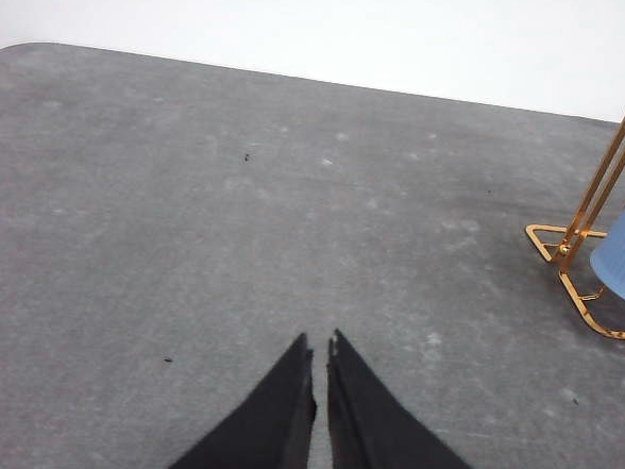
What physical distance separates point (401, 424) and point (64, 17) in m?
0.748

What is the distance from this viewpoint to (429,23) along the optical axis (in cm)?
64.5

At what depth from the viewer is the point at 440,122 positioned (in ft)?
2.000

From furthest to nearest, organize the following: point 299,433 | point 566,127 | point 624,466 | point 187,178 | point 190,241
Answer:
point 566,127
point 187,178
point 190,241
point 624,466
point 299,433

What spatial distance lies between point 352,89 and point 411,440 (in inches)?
25.62

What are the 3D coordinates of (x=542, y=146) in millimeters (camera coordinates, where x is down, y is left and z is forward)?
(-107, -280, 585)

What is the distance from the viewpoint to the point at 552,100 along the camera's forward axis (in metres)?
0.695

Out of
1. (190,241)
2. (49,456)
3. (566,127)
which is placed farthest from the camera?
(566,127)

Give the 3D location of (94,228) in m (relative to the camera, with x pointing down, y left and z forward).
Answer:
(-0.004, 0.149, 0.334)

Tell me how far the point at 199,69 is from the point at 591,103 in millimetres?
560

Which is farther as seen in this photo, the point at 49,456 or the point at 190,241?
the point at 190,241

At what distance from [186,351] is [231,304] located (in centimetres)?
4.3

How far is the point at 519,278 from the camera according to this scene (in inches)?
13.84

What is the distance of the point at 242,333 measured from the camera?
27.1 centimetres

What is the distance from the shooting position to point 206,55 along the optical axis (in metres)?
0.679

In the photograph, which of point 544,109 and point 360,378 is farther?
point 544,109

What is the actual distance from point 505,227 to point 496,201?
4.5 cm

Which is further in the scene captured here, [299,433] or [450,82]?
[450,82]

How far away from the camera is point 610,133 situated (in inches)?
26.16

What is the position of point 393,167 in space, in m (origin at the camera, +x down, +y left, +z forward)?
(-0.067, -0.081, 0.481)

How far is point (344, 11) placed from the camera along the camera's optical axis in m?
0.641

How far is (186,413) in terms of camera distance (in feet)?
0.741

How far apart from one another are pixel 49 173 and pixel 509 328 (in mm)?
358
